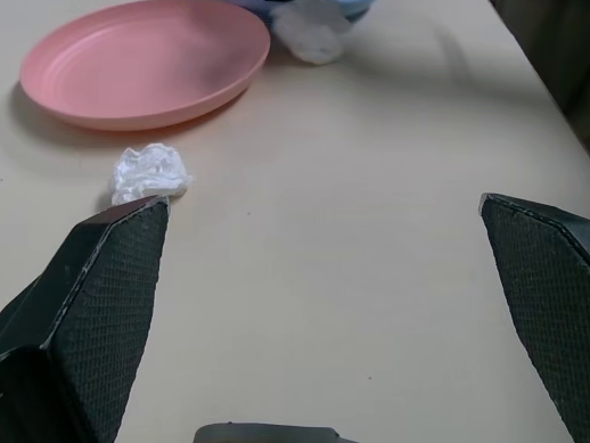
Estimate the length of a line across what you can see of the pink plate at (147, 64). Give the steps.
Real size ≈ 19.0 cm
Edge pixels: (22, 85), (269, 44)
Size in pixels = sqrt((269 - 22)^2 + (85 - 44)^2) = 250 px
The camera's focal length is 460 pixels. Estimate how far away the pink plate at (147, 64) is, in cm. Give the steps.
Depth = focal length * real size / size in pixels = 460 * 19.0 / 250 = 35.0 cm
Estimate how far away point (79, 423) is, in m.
0.062
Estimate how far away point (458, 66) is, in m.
0.384
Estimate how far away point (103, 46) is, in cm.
40.8
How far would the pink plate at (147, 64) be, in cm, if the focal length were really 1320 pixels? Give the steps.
Depth = focal length * real size / size in pixels = 1320 * 19.0 / 250 = 100.3 cm
